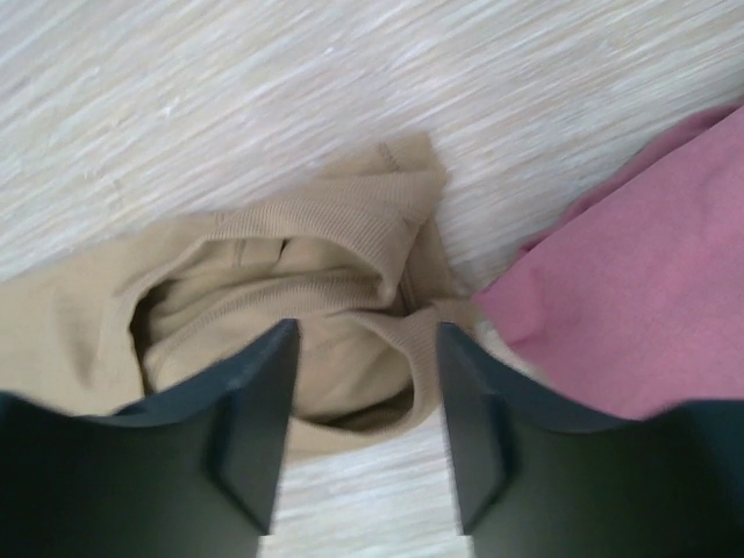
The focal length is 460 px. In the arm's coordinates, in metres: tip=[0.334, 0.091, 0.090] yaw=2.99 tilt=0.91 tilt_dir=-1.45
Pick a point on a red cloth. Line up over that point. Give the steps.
Red cloth: pixel (621, 301)
Where the gripper would land: (398, 321)
Offset right in the picture ≈ 0.080 m
Offset up in the picture ≈ 0.012 m
Picture right, in the arm's axes = (cos(yaw), sin(yaw)) = (cos(2.99), sin(2.99)) = (-0.989, 0.151)
Picture up, in the arm's axes = (-sin(yaw), cos(yaw)) = (-0.151, -0.989)
Move = offset right × picture right + offset up × picture up = 0.080 × (-0.989, 0.151) + 0.012 × (-0.151, -0.989) = (-0.081, 0.000) m
Goal = tip + move = (0.334, 0.091) + (-0.081, 0.000) = (0.253, 0.091) m
Length of the move = √((-0.081)² + 0.000²) = 0.081 m
Already lined up (within 0.02 m)? 0.081 ≥ 0.02, so no
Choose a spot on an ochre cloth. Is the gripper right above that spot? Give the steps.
Ochre cloth: pixel (107, 326)
Where the gripper would land: (398, 321)
Offset right in the picture ≈ -0.177 m
Offset up in the picture ≈ -0.012 m
Picture right, in the arm's axes = (cos(yaw), sin(yaw)) = (cos(2.99), sin(2.99)) = (-0.989, 0.151)
Picture up, in the arm's axes = (-sin(yaw), cos(yaw)) = (-0.151, -0.989)
Move = offset right × picture right + offset up × picture up = -0.177 × (-0.989, 0.151) + (-0.012) × (-0.151, -0.989) = (0.177, -0.015) m
Goal = tip + move = (0.334, 0.091) + (0.177, -0.015) = (0.511, 0.076) m
Length of the move = √(0.177² + (-0.015)²) = 0.178 m
Lined up (within 0.02 m)? 0.178 ≥ 0.02, so no
